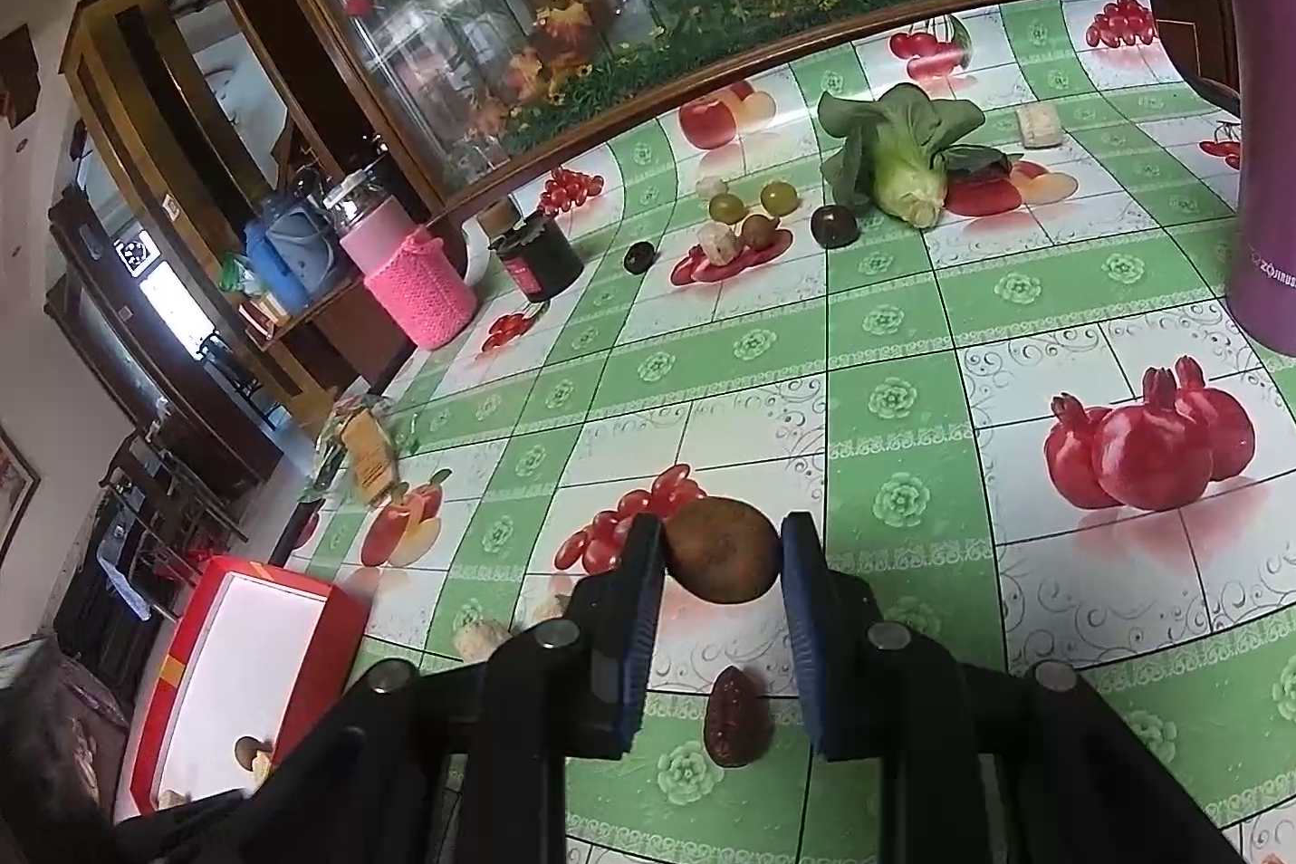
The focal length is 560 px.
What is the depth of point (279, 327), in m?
1.52
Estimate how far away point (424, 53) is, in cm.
107.7
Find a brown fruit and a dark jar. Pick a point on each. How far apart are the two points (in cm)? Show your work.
Brown fruit: at (722, 547), depth ~ 10.9 cm
Dark jar: at (535, 253), depth ~ 41.9 cm
Offset across the image ~ 20.3 cm
Depth offset = 41.9 - 10.9 = 31.0 cm
Straight-line distance = sqrt(offset across the image**2 + depth offset**2) = sqrt(20.3**2 + 31.0**2) = 37.1 cm
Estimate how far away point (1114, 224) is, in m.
0.23
